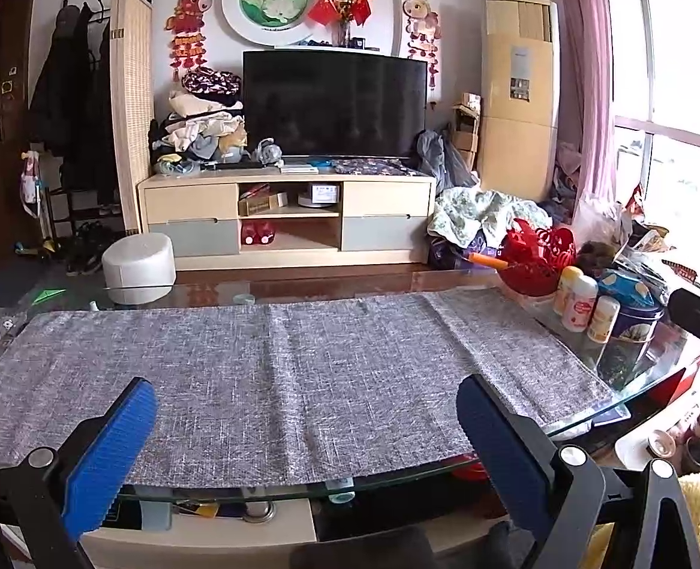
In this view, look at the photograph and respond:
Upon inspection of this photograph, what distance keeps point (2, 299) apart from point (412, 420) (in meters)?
2.067

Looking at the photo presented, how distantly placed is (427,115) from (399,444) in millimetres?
2214

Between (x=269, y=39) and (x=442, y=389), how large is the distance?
209.3 cm

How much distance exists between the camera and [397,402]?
1.531ft

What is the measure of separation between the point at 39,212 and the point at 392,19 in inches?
98.21

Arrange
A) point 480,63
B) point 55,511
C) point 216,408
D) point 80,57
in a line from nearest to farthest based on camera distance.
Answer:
point 55,511
point 216,408
point 80,57
point 480,63

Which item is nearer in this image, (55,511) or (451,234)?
(55,511)

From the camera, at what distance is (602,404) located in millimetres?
442

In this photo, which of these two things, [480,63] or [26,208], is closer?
[26,208]

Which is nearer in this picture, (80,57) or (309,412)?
(309,412)

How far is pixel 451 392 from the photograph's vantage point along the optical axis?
48.5 centimetres

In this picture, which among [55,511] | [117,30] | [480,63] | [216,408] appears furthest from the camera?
[480,63]

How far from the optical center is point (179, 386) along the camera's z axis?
453 millimetres

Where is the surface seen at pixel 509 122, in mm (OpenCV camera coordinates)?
(954, -924, 1867)

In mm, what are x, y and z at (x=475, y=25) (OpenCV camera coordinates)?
(906, -1720, 1940)

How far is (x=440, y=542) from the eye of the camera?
556 millimetres

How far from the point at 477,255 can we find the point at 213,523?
709 mm

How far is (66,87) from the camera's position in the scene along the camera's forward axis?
4.598 ft

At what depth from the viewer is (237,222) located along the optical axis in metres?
1.693

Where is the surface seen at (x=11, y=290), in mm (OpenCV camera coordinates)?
(-1807, 50, 1360)

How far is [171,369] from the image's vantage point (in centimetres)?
48.3

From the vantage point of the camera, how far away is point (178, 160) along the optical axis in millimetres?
1668

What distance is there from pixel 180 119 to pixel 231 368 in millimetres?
1680
